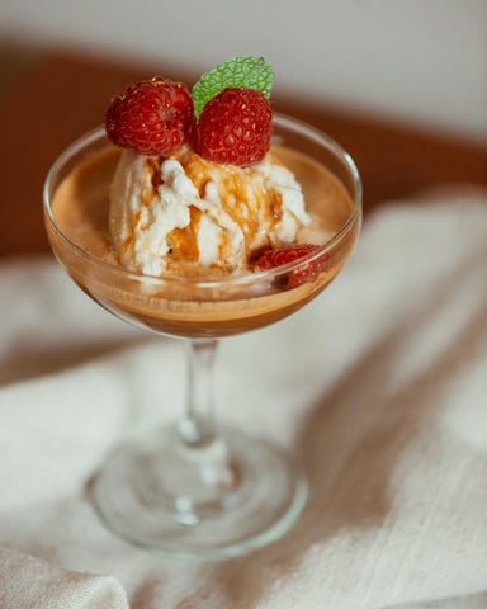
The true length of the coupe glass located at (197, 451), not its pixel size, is 14.6 cm.
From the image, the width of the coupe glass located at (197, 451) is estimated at 9.7 cm.
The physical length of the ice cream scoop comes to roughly 5.4 cm.
